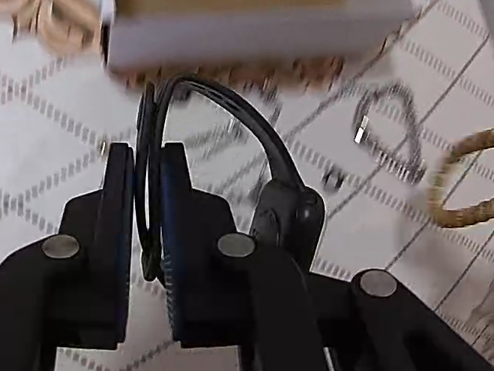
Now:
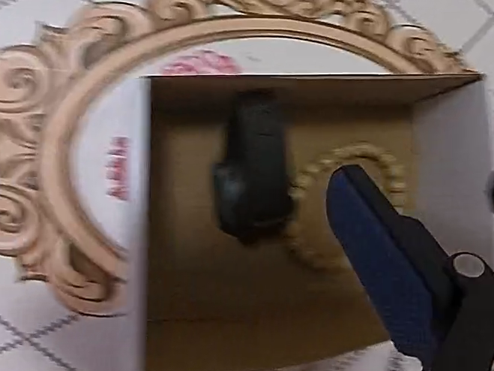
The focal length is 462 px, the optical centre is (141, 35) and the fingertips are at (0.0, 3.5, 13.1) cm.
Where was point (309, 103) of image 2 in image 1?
out of view
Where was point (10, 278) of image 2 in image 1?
[7, 34]
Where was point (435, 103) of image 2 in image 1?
out of view
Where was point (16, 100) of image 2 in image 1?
out of view
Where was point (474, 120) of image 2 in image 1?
out of view
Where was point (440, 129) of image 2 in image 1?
out of view
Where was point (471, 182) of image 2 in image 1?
out of view
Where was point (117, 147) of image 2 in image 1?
out of view
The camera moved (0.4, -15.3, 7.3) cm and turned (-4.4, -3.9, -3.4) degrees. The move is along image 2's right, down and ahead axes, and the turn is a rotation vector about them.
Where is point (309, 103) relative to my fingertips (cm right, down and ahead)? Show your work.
Match in image 1: out of view, so can't triangulate
Depth ≈ 22.5 cm
Right of the camera ≈ 8.7 cm
Down from the camera ≈ 3.5 cm
From the fingertips = (right, down, depth) − fingertips = (8.7, 3.5, 22.5) − (0.0, 3.5, 13.1) = (8.7, 0.0, 9.4) cm
Between the fingers? no
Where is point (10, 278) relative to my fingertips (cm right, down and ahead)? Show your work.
Match in image 1: (7, 34)
Lens distortion: too large to triangulate
Depth ≈ 21.1 cm
Right of the camera ≈ -6.9 cm
Down from the camera ≈ 12.7 cm
From the fingertips = (right, down, depth) − fingertips = (-6.9, 12.7, 21.1) − (0.0, 3.5, 13.1) = (-6.9, 9.2, 8.0) cm
Between the fingers? no
